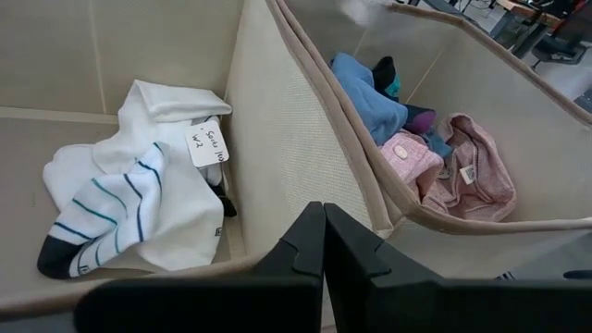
[request] How far forward of the tool tip is the handwritten paper tag, along the tool axis (metres)?
[reply] 0.210 metres
[request] Measured only along the gripper's pointing direction, how far away from the fingertips is the blue sock (metres)?
[reply] 0.226 metres
[request] fingertips to the pink shirt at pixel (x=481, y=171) under 0.16 metres? Write 1 for yes and 0 for no.
[reply] 0
[request] Are you pointing at the blue sock closely enough that the miss is under 0.03 metres? Write 1 for yes and 0 for no.
[reply] 0
[request] left/right distance from the fingertips to the handwritten paper tag
I need it in metres.
[reply] left by 0.106 metres
